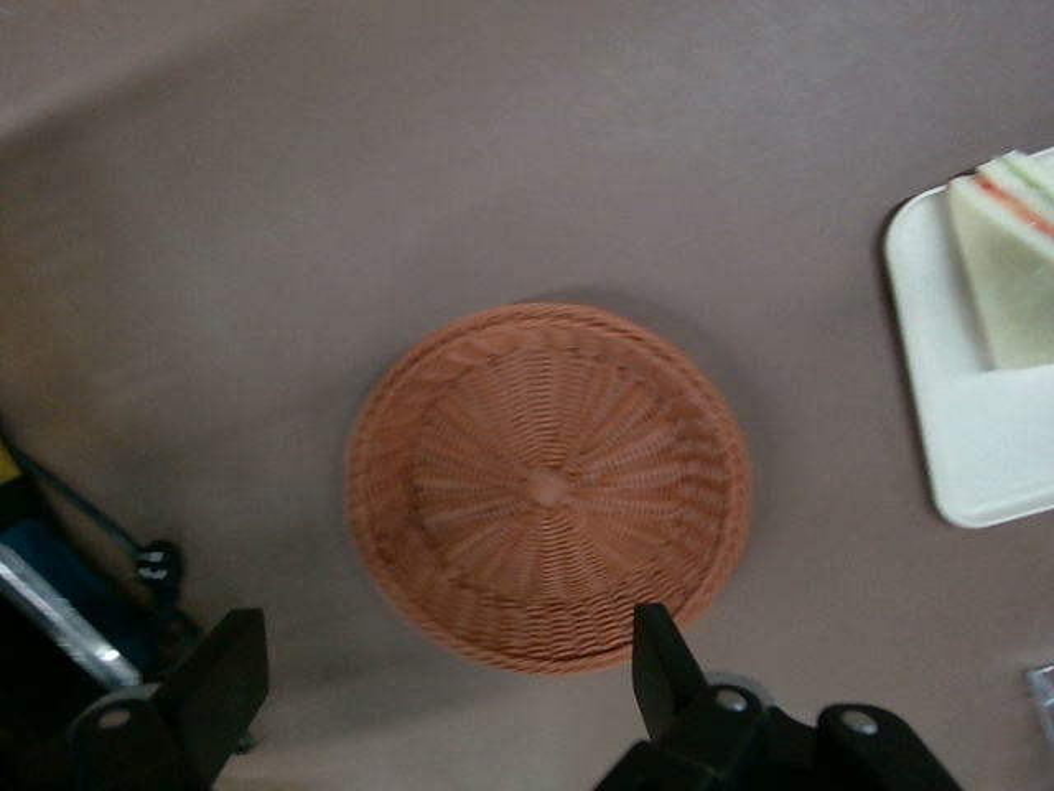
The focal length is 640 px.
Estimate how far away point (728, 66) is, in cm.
42.4
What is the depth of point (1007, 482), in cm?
49.5
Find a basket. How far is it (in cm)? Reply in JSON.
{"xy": [549, 483], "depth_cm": 50.5}
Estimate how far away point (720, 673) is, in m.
0.56
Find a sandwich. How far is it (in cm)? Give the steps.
Position in the image: (1008, 256)
Edge pixels: (1000, 157), (1000, 368)
Apparent size = 368 - 157 = 211 px
True size: about 14.8 cm
Distance = focal length * true size / apparent size = 640 * 14.8 / 211 = 44.9 cm
